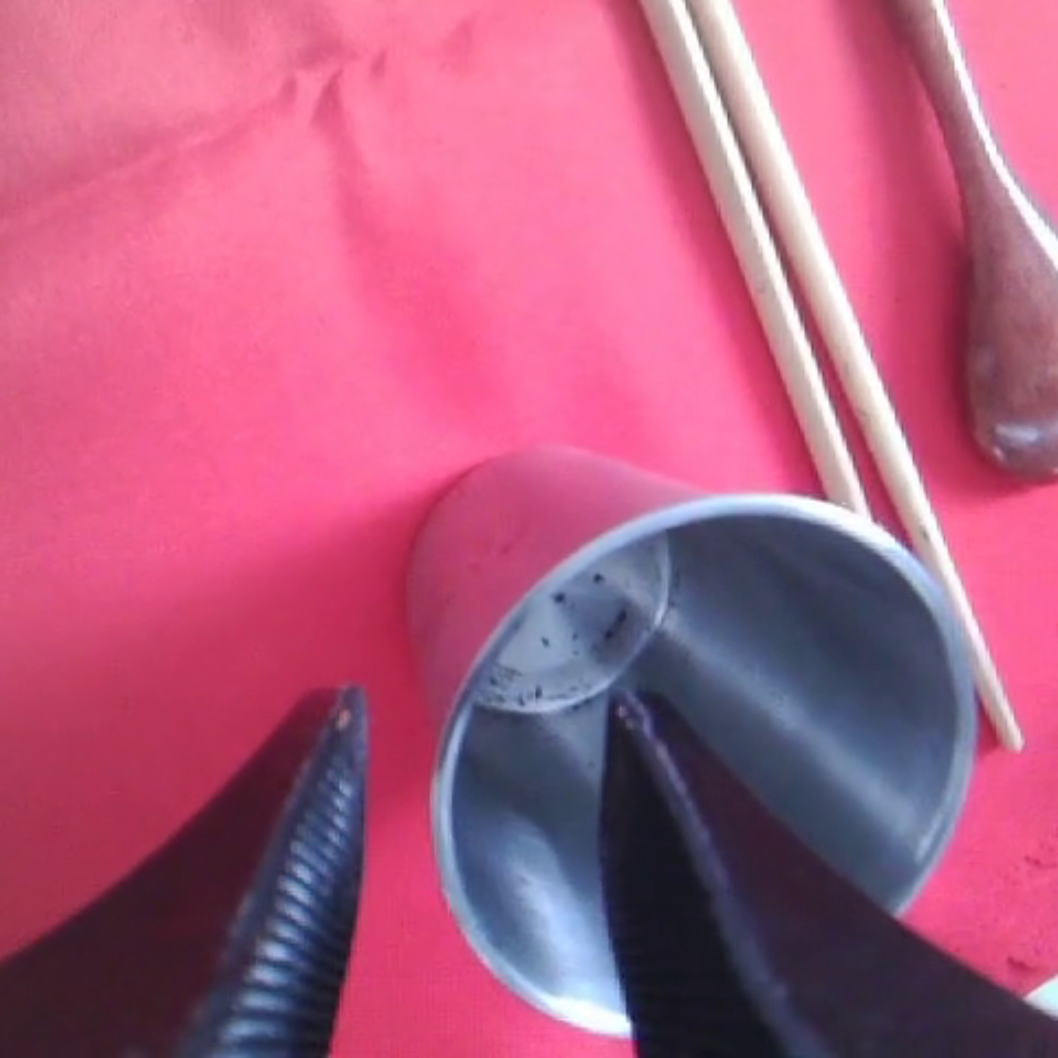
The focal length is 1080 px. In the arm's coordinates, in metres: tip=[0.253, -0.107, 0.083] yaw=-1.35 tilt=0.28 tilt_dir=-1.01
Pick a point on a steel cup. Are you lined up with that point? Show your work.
Steel cup: pixel (710, 664)
Where the gripper would land: (465, 704)
Offset right in the picture ≈ 0.063 m
Offset up in the picture ≈ -0.029 m, after correcting for the viewing angle (in raw pixels, the point is above the landing spot)
Picture right, in the arm's axes = (cos(yaw), sin(yaw)) = (cos(-1.35), sin(-1.35)) = (0.219, -0.976)
Picture up, in the arm's axes = (-sin(yaw), cos(yaw)) = (0.976, 0.219)
Move = offset right * picture right + offset up * picture up = 0.063 * (0.219, -0.976) + (-0.029) * (0.976, 0.219) = (-0.015, -0.068) m
Goal = tip + move = (0.253, -0.107) + (-0.015, -0.068) = (0.238, -0.175) m
Length of the move = sqrt((-0.015)^2 + (-0.068)^2) = 0.070 m
Lined up (within 0.02 m)? 0.070 >= 0.02, so no
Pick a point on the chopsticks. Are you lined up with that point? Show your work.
Chopsticks: pixel (847, 351)
Where the gripper would land: (465, 704)
Offset right in the picture ≈ 0.099 m
Offset up in the picture ≈ 0.029 m
Picture right, in the arm's axes = (cos(yaw), sin(yaw)) = (cos(-1.35), sin(-1.35)) = (0.219, -0.976)
Picture up, in the arm's axes = (-sin(yaw), cos(yaw)) = (0.976, 0.219)
Move = offset right * picture right + offset up * picture up = 0.099 * (0.219, -0.976) + 0.029 * (0.976, 0.219) = (0.050, -0.090) m
Goal = tip + move = (0.253, -0.107) + (0.050, -0.090) = (0.303, -0.197) m
Length of the move = sqrt(0.050^2 + (-0.090)^2) = 0.103 m
Lined up (within 0.02 m)? 0.103 >= 0.02, so no
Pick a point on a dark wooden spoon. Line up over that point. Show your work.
Dark wooden spoon: pixel (1030, 331)
Where the gripper would land: (465, 704)
Offset right in the picture ≈ 0.138 m
Offset up in the picture ≈ 0.031 m
Picture right, in the arm's axes = (cos(yaw), sin(yaw)) = (cos(-1.35), sin(-1.35)) = (0.219, -0.976)
Picture up, in the arm's axes = (-sin(yaw), cos(yaw)) = (0.976, 0.219)
Move = offset right * picture right + offset up * picture up = 0.138 * (0.219, -0.976) + 0.031 * (0.976, 0.219) = (0.060, -0.128) m
Goal = tip + move = (0.253, -0.107) + (0.060, -0.128) = (0.313, -0.235) m
Length of the move = sqrt(0.060^2 + (-0.128)^2) = 0.141 m
Lined up before the move (within 0.02 m)? 0.141 >= 0.02, so no
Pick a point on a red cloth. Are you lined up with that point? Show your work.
Red cloth: pixel (117, 441)
Where the gripper would land: (465, 704)
Offset right in the picture ≈ -0.043 m
Offset up in the picture ≈ 0.017 m
Picture right, in the arm's axes = (cos(yaw), sin(yaw)) = (cos(-1.35), sin(-1.35)) = (0.219, -0.976)
Picture up, in the arm's axes = (-sin(yaw), cos(yaw)) = (0.976, 0.219)
Move = offset right * picture right + offset up * picture up = -0.043 * (0.219, -0.976) + 0.017 * (0.976, 0.219) = (0.007, 0.046) m
Goal = tip + move = (0.253, -0.107) + (0.007, 0.046) = (0.260, -0.061) m
Length of the move = sqrt(0.007^2 + 0.046^2) = 0.047 m
Lined up (within 0.02 m)? 0.047 >= 0.02, so no
